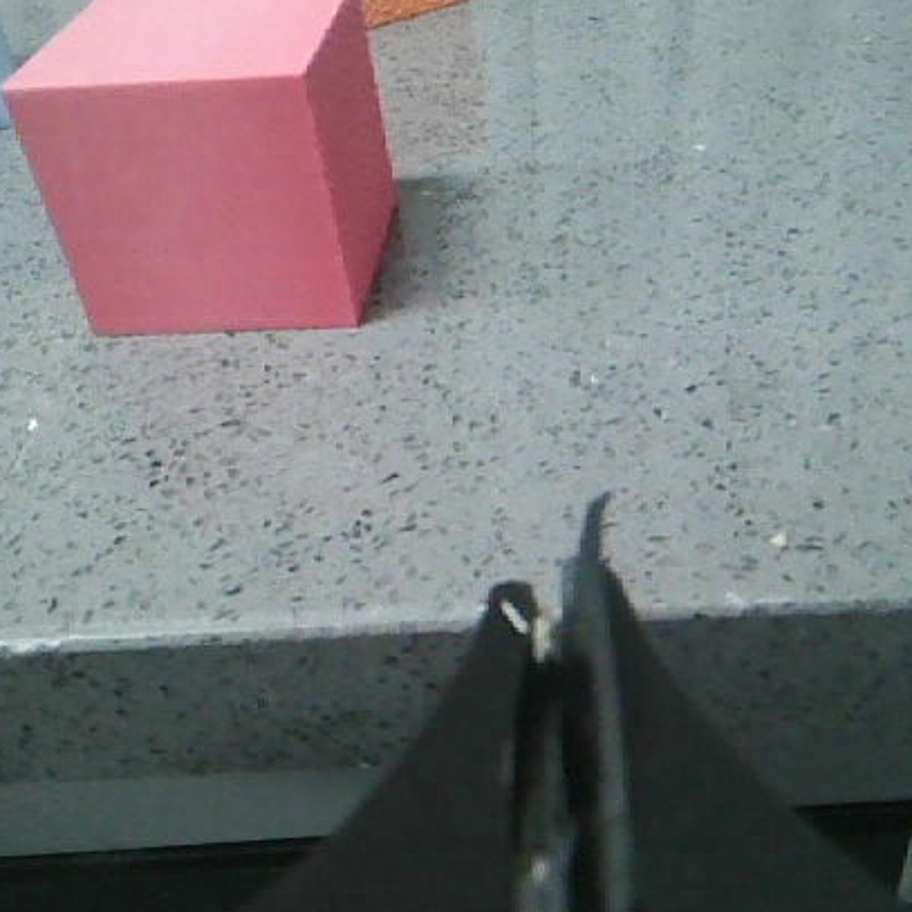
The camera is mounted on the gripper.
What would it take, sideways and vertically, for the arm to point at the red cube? left by 7.1 cm and up by 3.2 cm
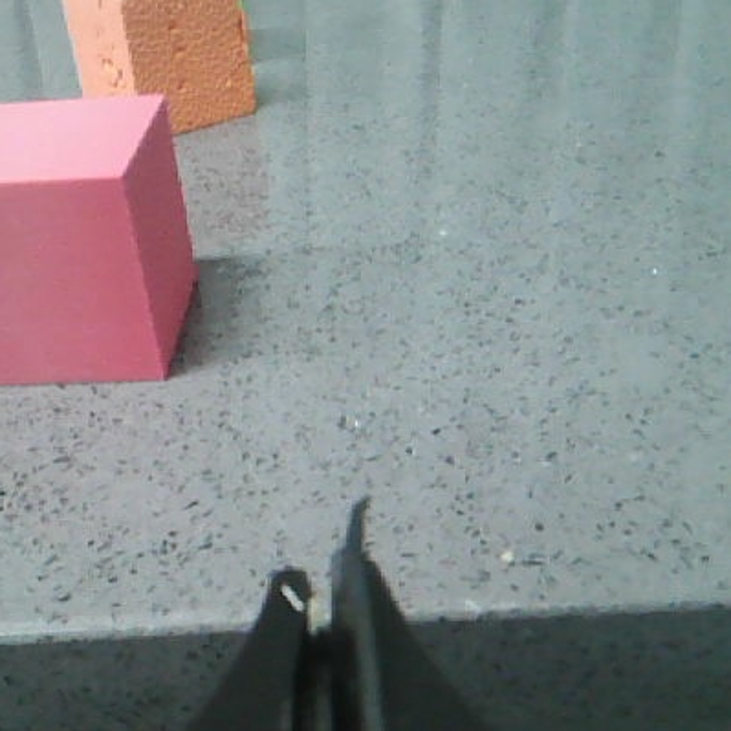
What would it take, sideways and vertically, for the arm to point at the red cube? left by 7.1 cm and up by 2.6 cm
